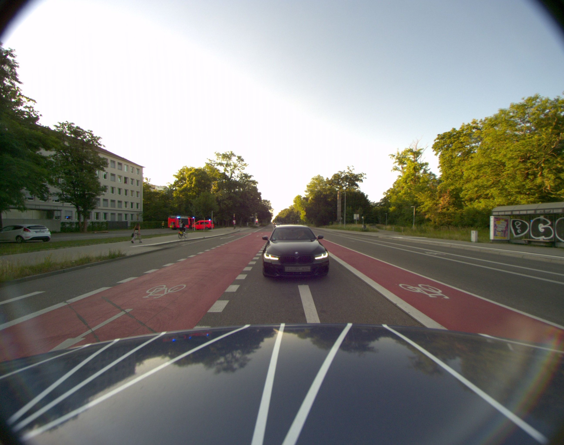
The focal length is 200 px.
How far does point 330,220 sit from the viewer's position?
66.8m

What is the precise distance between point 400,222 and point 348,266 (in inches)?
1921

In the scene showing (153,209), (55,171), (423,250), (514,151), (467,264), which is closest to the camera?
(467,264)

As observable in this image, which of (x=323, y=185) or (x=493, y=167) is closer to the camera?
(x=493, y=167)

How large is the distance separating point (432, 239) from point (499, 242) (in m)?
4.64

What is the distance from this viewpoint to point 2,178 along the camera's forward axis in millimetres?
12943

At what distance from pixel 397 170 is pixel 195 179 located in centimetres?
5754

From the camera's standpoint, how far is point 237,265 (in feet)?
25.5

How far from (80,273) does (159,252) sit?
4802 mm

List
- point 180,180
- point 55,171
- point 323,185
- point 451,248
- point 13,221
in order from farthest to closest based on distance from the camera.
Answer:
1. point 323,185
2. point 180,180
3. point 13,221
4. point 55,171
5. point 451,248

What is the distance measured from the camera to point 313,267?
4.93 meters

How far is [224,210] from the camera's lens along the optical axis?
5337 centimetres

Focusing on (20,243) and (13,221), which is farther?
(13,221)

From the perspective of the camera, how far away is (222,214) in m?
53.2

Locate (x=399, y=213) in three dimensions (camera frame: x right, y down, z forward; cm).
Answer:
(3536, -326, 6006)

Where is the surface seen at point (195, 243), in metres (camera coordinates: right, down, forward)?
(-7.60, 1.60, 17.09)

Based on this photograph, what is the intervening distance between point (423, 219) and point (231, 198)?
43.7 m

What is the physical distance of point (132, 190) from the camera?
54039 mm

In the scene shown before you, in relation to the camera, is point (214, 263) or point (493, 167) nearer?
point (214, 263)

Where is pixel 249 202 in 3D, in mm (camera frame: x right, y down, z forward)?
(-9422, -6188, 55925)

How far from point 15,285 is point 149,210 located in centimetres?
5531

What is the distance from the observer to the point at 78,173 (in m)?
28.9

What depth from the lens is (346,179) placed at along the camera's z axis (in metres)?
65.4
